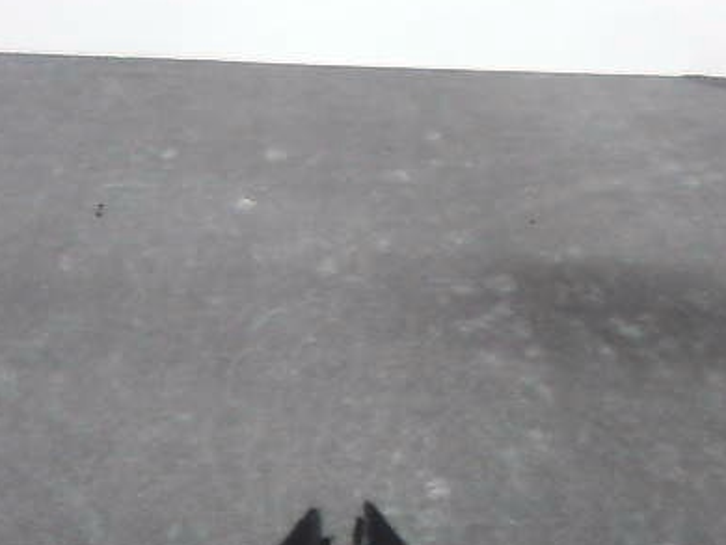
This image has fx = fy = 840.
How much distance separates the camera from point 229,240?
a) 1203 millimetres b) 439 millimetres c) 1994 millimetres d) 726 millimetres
b) 439 millimetres

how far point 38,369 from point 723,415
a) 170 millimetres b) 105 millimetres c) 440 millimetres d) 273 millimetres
d) 273 millimetres

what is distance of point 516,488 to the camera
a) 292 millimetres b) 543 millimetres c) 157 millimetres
a) 292 millimetres

